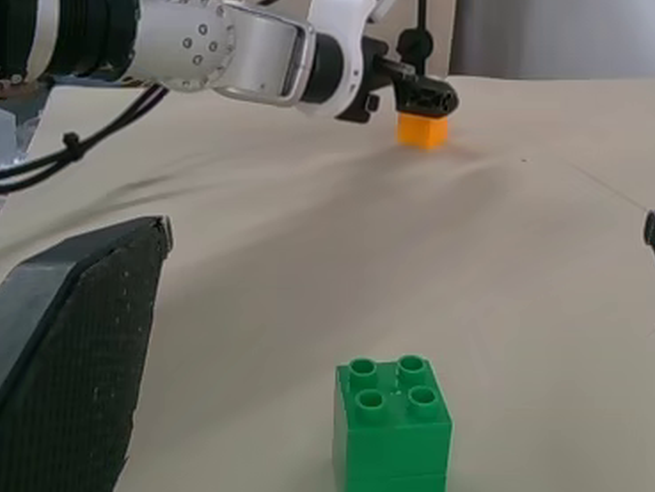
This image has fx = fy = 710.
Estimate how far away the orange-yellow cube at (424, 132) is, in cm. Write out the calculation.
True size ≈ 4.1 cm
Edges: (399, 129), (446, 136)
Size in pixels = √((446 − 399)² + (136 − 129)²) = 48 px
Distance = focal length × true size ÷ size in pixels = 710 × 4.1 ÷ 48 = 60.6 cm
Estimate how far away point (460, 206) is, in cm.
46.0
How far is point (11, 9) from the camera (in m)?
0.297
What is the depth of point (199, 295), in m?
0.342
